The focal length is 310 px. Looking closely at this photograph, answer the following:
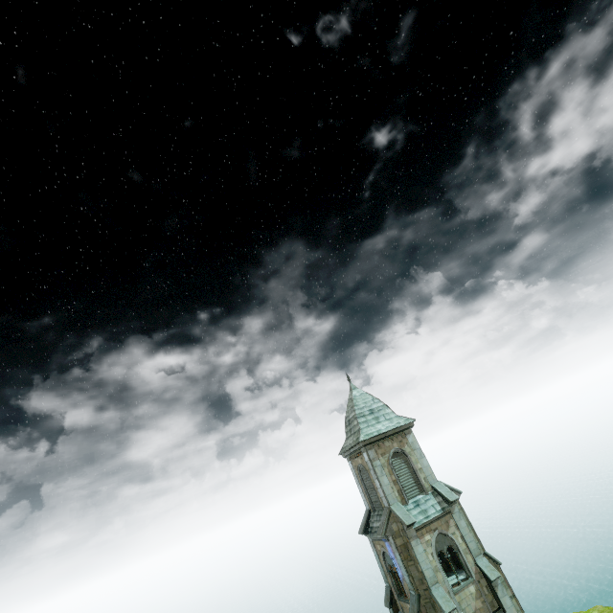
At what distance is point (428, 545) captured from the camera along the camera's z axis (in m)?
21.8

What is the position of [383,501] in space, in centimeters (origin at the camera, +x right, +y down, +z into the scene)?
(607, 1534, 2412)

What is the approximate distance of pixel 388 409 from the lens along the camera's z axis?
93.7 ft

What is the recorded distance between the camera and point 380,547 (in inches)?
958

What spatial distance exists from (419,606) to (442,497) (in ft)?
22.7

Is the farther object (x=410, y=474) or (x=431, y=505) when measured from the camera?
(x=410, y=474)

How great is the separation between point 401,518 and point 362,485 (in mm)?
5266

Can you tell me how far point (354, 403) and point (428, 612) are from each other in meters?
14.4

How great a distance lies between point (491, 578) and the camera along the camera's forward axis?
20750mm

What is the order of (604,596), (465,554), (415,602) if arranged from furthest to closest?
(604,596), (465,554), (415,602)

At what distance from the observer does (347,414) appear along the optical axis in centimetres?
3009

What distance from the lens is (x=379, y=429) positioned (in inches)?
1040

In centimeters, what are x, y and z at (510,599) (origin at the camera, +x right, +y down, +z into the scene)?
(1438, 2057, 2155)

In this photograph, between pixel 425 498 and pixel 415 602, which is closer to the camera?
pixel 415 602

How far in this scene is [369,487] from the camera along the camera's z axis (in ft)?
86.1

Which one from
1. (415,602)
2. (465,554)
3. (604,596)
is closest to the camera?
(415,602)

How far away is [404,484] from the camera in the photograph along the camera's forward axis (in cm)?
2455

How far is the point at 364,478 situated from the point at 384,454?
3.31 meters

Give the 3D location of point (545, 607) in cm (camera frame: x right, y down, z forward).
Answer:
(6233, 7856, 7994)

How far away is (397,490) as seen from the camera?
2411cm

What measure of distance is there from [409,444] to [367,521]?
7366mm

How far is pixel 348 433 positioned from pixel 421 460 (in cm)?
682
